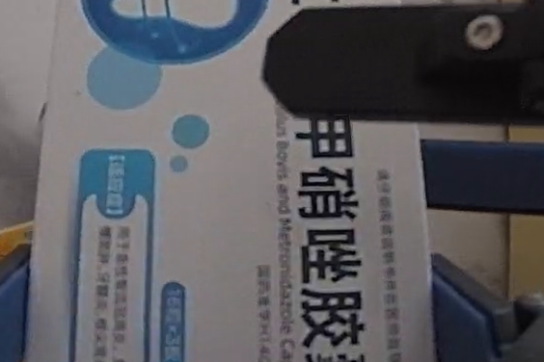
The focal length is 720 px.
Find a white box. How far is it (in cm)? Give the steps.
Location: (229, 282)
Opposite edges: (40, 174), (420, 168)
Apparent size = √((420 - 40)² + (174 - 168)²) = 380 px
Physical size ≈ 7.8 cm
Depth = focal length · physical size / apparent size = 720 · 7.8 / 380 = 14.8 cm
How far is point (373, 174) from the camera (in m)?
0.145
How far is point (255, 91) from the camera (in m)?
0.152
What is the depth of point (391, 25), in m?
0.115
